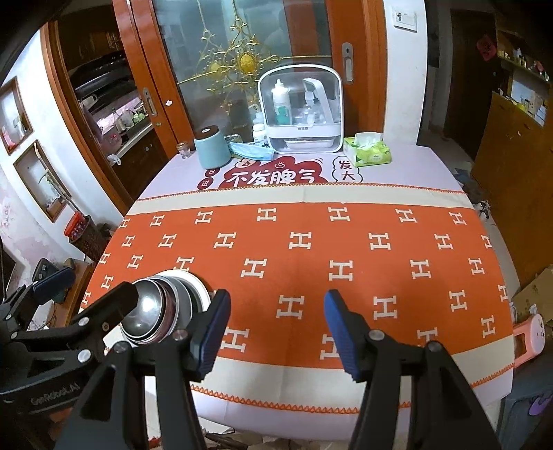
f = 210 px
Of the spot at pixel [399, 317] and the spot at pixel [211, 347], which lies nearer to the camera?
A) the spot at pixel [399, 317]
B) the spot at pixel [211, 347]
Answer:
B)
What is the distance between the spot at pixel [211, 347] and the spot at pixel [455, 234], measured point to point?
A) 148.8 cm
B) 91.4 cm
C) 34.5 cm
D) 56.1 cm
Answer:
D)
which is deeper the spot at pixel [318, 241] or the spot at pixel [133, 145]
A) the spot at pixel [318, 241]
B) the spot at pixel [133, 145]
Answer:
B)
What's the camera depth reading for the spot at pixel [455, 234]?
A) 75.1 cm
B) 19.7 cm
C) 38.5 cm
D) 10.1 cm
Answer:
C)
